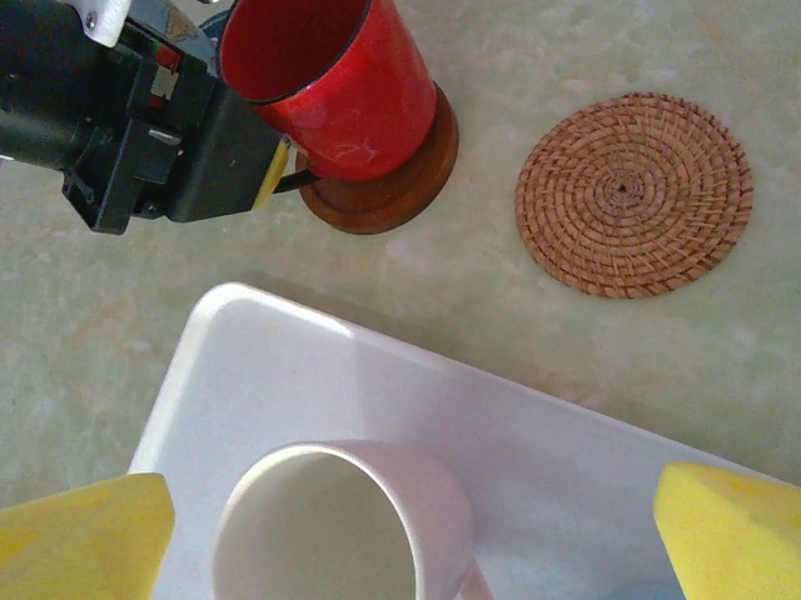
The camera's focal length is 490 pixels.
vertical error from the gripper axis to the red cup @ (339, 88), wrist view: Up by 68 mm
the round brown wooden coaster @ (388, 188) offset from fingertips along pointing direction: 219 mm
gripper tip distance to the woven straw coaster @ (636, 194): 205 mm
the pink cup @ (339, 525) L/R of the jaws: Left
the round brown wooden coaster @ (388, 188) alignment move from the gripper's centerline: Left by 11 mm, then up by 12 mm
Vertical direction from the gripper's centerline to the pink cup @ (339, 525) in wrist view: Down
